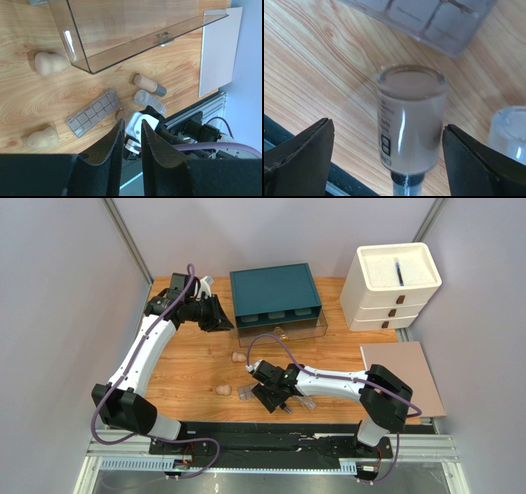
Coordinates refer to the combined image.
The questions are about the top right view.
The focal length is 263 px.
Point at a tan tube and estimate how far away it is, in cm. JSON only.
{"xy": [412, 119], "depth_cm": 12.9}
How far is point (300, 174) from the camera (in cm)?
9.5
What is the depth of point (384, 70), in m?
0.15
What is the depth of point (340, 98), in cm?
16.4
